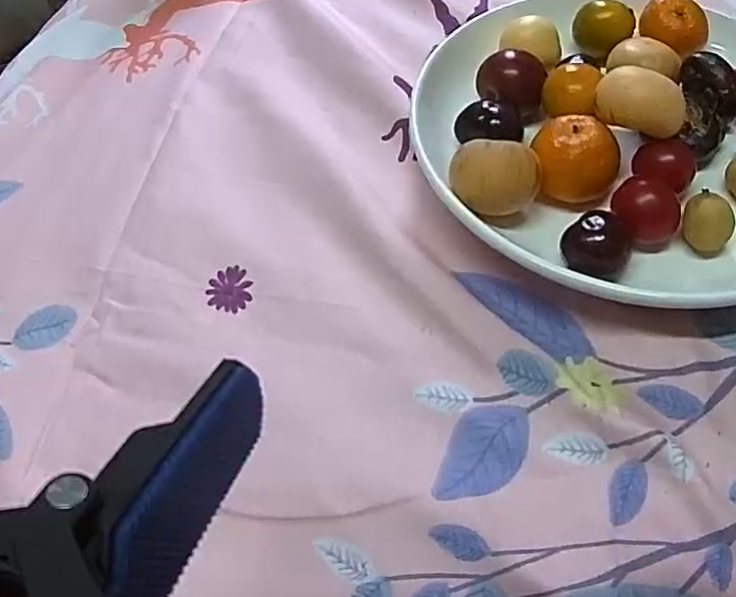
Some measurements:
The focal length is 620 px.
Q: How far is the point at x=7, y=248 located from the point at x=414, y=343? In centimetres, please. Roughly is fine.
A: My estimate is 26 cm.
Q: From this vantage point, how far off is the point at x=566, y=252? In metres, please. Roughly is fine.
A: Depth: 0.25 m.
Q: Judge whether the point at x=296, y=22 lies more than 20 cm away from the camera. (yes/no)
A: yes
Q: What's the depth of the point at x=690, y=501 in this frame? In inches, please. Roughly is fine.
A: 8 in.
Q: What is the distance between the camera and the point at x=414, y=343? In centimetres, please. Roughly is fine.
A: It's about 27 cm away.
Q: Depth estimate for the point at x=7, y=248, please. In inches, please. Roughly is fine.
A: It's roughly 13 in from the lens.
